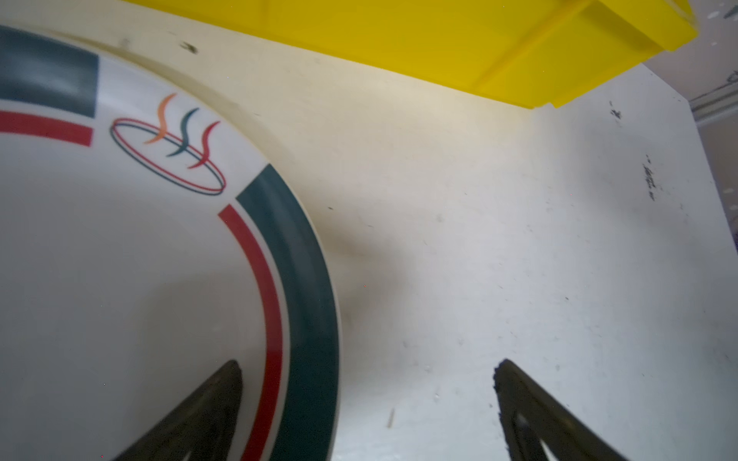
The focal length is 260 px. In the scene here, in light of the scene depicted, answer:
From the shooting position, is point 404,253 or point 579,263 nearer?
point 404,253

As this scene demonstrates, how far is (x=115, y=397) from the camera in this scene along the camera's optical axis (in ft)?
0.283

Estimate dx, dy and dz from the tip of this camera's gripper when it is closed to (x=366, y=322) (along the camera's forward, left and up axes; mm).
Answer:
(37, 0, 5)

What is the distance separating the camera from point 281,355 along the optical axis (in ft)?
0.341

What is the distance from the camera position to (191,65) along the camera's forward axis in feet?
0.396

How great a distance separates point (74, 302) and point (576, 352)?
0.946 ft

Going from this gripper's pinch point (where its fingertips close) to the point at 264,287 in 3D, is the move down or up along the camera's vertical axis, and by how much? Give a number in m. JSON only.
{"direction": "up", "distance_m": 0.027}

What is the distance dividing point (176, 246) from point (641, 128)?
550 mm

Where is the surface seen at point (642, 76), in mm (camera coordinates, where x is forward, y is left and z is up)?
(417, -443, 223)

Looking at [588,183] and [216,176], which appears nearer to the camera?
[216,176]

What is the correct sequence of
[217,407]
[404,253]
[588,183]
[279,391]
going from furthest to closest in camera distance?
[588,183], [404,253], [279,391], [217,407]

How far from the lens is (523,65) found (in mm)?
180

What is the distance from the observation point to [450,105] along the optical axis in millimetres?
195

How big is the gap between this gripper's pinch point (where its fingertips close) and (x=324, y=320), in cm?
2.5

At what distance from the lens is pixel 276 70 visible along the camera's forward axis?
13.9cm

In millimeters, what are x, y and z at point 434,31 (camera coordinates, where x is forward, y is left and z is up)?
(146, -38, 102)

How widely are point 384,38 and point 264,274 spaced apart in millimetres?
135

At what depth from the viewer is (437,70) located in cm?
17.7

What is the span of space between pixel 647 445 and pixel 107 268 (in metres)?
0.377

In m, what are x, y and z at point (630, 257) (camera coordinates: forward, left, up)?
(0.268, -0.273, -0.032)

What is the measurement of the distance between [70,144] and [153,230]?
0.126 feet

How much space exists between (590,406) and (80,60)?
0.335 meters

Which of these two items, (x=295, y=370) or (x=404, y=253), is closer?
(x=295, y=370)

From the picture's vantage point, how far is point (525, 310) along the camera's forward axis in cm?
18.3

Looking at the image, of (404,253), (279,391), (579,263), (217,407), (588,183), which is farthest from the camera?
(588,183)

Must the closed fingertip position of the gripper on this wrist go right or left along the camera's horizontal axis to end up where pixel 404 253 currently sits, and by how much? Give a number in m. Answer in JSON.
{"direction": "right", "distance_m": 0.022}

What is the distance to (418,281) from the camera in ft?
0.490
